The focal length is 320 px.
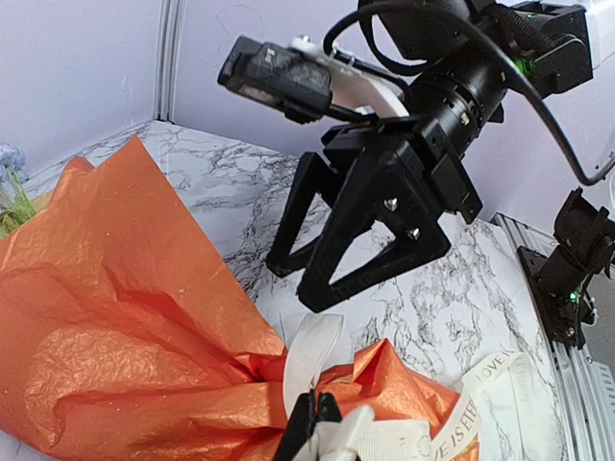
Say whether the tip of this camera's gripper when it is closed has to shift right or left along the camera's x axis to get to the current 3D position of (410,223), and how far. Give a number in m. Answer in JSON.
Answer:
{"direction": "right", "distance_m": 0.045}

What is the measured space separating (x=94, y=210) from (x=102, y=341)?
9.8cm

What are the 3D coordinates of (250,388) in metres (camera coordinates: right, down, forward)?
(-0.035, 0.085, 0.166)

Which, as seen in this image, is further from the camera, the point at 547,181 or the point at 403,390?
the point at 547,181

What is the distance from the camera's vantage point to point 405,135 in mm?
142

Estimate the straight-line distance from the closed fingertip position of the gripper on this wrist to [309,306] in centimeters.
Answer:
6.6

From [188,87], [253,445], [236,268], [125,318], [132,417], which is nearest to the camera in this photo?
[132,417]

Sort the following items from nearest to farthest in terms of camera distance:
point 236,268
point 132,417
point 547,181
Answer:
point 132,417, point 236,268, point 547,181

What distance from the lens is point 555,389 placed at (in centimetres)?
24.6

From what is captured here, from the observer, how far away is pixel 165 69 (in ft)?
1.865

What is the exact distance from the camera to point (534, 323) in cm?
32.1

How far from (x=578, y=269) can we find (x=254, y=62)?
437 millimetres

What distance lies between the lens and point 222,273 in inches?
7.71

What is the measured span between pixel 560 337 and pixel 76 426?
0.462 m

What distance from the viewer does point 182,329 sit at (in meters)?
0.194

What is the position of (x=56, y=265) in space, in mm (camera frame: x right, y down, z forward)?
(-183, 20, 180)

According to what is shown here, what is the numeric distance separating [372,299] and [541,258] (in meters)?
0.345

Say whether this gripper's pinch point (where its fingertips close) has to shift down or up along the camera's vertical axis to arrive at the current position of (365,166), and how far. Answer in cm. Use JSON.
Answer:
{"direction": "up", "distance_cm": 8.4}

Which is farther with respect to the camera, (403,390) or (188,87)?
(188,87)

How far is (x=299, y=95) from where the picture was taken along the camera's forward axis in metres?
0.139

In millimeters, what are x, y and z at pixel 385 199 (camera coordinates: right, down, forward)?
(32, -17, 140)

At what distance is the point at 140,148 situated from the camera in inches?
8.32

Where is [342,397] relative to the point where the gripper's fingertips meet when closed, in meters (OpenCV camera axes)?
(0.016, 0.038, 0.076)

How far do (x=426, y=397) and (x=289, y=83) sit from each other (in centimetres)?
19.3

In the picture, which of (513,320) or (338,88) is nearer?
(338,88)

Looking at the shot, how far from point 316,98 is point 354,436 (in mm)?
134

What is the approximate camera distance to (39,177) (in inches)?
13.61
